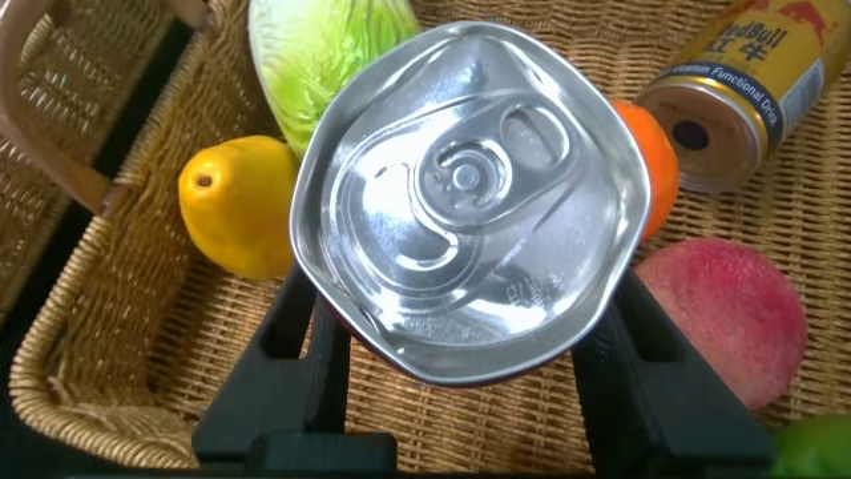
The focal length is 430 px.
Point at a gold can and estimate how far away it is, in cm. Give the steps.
Location: (731, 96)
Edges: (704, 30), (797, 123)
Apparent size = √((797 − 704)² + (123 − 30)²) = 132 px
True size ≈ 5.9 cm
Depth = focal length × true size / apparent size = 430 × 5.9 / 132 = 19.2 cm
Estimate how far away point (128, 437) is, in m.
0.165
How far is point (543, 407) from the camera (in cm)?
20.8
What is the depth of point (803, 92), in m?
0.187
